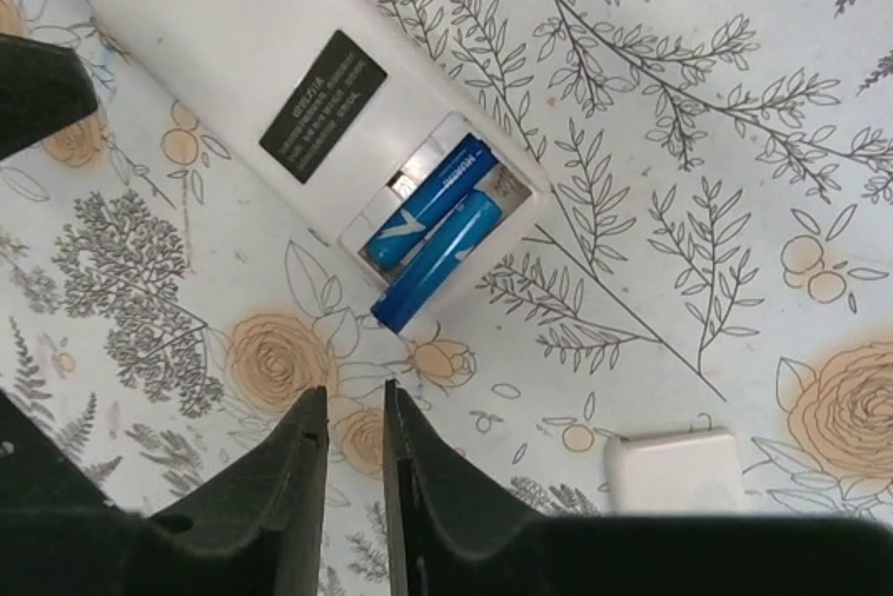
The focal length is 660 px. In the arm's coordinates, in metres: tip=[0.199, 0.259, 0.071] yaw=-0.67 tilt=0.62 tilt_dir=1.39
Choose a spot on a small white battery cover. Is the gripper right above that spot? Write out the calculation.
Small white battery cover: at (688, 473)
Going straight down, the gripper lands at: (415, 322)
Gap right in the picture ≈ 0.081 m
Gap up in the picture ≈ -0.034 m
Picture right, in the arm's axes = (cos(yaw), sin(yaw)) = (cos(-0.67), sin(-0.67)) = (0.784, -0.621)
Picture up, in the arm's axes = (-sin(yaw), cos(yaw)) = (0.621, 0.784)
Move = gap right × picture right + gap up × picture up = 0.081 × (0.784, -0.621) + (-0.034) × (0.621, 0.784) = (0.042, -0.077) m
Target = tip + move = (0.199, 0.259) + (0.042, -0.077) = (0.241, 0.182) m
Length of the move = √(0.042² + (-0.077)²) = 0.088 m
Lined up (within 0.02 m)? 0.088 ≥ 0.02, so no
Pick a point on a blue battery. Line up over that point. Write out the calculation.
Blue battery: at (469, 161)
Going straight down, the gripper lands at: (415, 322)
Gap right in the picture ≈ 0.016 m
Gap up in the picture ≈ 0.050 m
Picture right, in the arm's axes = (cos(yaw), sin(yaw)) = (cos(-0.67), sin(-0.67)) = (0.784, -0.621)
Picture up, in the arm's axes = (-sin(yaw), cos(yaw)) = (0.621, 0.784)
Move = gap right × picture right + gap up × picture up = 0.016 × (0.784, -0.621) + 0.050 × (0.621, 0.784) = (0.044, 0.029) m
Target = tip + move = (0.199, 0.259) + (0.044, 0.029) = (0.243, 0.288) m
Length of the move = √(0.044² + 0.029²) = 0.053 m
Already lined up (within 0.02 m)? 0.053 ≥ 0.02, so no
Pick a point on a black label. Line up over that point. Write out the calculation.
Black label: at (344, 77)
Going straight down, the gripper lands at: (415, 322)
Gap right in the picture ≈ -0.015 m
Gap up in the picture ≈ 0.069 m
Picture right, in the arm's axes = (cos(yaw), sin(yaw)) = (cos(-0.67), sin(-0.67)) = (0.784, -0.621)
Picture up, in the arm's axes = (-sin(yaw), cos(yaw)) = (0.621, 0.784)
Move = gap right × picture right + gap up × picture up = -0.015 × (0.784, -0.621) + 0.069 × (0.621, 0.784) = (0.031, 0.063) m
Target = tip + move = (0.199, 0.259) + (0.031, 0.063) = (0.230, 0.322) m
Length of the move = √(0.031² + 0.063²) = 0.070 m
Already lined up (within 0.02 m)? 0.070 ≥ 0.02, so no
